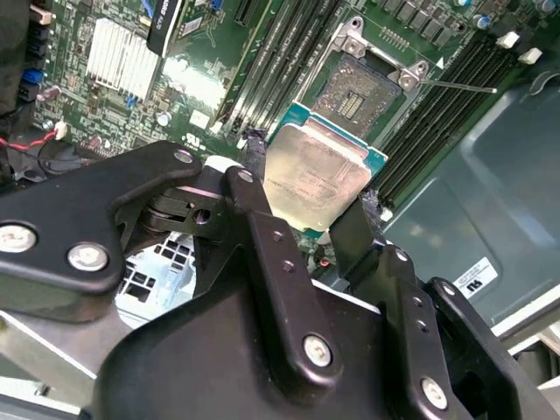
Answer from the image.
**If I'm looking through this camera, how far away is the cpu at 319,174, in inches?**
The depth is 5.6 inches.

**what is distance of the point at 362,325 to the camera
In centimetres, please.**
It's about 8.4 centimetres away.

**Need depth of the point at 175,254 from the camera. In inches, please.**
It's roughly 13.5 inches from the lens.

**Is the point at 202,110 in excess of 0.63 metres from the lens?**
no

